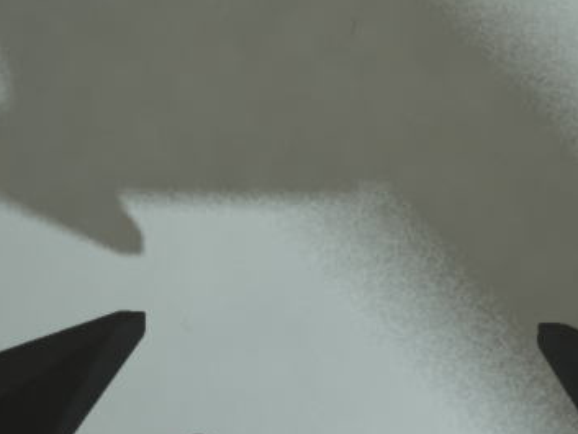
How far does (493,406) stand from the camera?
0.545 feet

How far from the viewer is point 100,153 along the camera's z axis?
0.17m

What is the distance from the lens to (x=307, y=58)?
16.9 centimetres

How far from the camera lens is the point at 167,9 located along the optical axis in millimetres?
173

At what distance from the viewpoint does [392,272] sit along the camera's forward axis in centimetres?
16.8

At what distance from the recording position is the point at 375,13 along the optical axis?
0.17m

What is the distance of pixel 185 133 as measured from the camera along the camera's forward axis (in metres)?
0.17

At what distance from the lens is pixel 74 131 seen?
17.6 centimetres

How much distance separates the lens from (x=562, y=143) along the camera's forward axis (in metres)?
0.16
